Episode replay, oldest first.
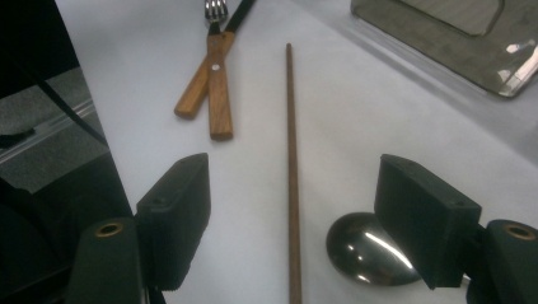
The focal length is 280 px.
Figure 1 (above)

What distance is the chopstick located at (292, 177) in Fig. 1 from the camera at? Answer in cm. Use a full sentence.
The range from the camera to the chopstick located at (292, 177) in Fig. 1 is 17.8 cm.

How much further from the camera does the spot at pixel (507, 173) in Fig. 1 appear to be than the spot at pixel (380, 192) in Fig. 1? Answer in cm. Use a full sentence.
The spot at pixel (507, 173) in Fig. 1 sits deeper in the scene than the spot at pixel (380, 192) in Fig. 1, by 6.0 cm.

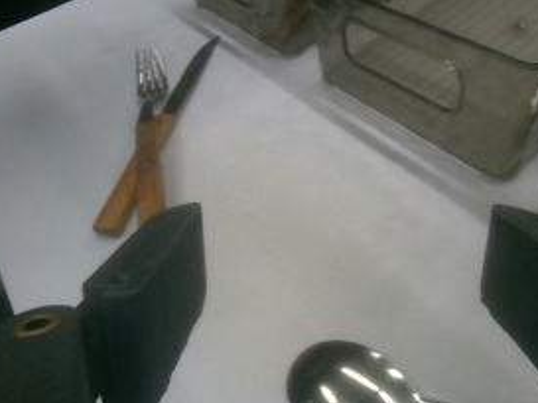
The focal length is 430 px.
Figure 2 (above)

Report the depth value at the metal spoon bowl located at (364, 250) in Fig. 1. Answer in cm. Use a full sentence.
Relative to the camera, the metal spoon bowl located at (364, 250) in Fig. 1 sits at a depth of 14.9 cm.

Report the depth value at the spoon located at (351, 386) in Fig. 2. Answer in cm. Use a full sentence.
The camera depth at the spoon located at (351, 386) in Fig. 2 is 18.0 cm.

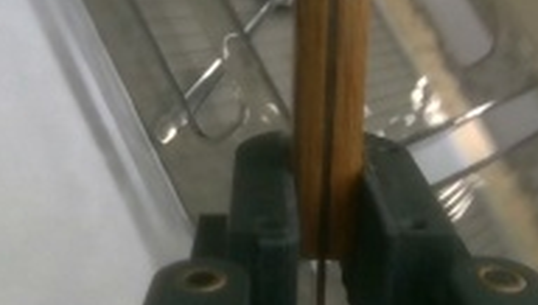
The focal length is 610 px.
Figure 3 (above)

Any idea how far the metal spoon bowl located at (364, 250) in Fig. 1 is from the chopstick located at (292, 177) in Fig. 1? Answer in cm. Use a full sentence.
The distance separating the metal spoon bowl located at (364, 250) in Fig. 1 and the chopstick located at (292, 177) in Fig. 1 is roughly 6.0 cm.

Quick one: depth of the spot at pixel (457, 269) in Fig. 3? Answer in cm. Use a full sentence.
The spot at pixel (457, 269) in Fig. 3 sits 7.3 cm from the camera.

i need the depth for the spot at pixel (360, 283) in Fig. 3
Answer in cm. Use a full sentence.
From the lens, the spot at pixel (360, 283) in Fig. 3 is about 8.6 cm away.

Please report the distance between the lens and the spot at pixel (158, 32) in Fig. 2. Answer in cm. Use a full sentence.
The depth of the spot at pixel (158, 32) in Fig. 2 is 39.4 cm.

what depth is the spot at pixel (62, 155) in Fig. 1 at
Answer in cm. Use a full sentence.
The spot at pixel (62, 155) in Fig. 1 has a depth from the camera of 109.0 cm.

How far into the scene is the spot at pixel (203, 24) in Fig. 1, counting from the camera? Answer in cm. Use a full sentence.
From where the picture was taken, the spot at pixel (203, 24) in Fig. 1 is about 28.1 cm away.

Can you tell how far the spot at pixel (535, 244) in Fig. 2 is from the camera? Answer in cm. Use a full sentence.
The spot at pixel (535, 244) in Fig. 2 appears at a camera distance of 7.7 cm.

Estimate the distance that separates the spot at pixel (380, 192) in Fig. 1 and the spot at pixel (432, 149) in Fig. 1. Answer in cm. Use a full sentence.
The straight-line distance between the spot at pixel (380, 192) in Fig. 1 and the spot at pixel (432, 149) in Fig. 1 is 9.8 cm.

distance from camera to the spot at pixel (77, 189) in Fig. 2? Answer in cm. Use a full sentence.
Relative to the camera, the spot at pixel (77, 189) in Fig. 2 sits at a depth of 29.1 cm.

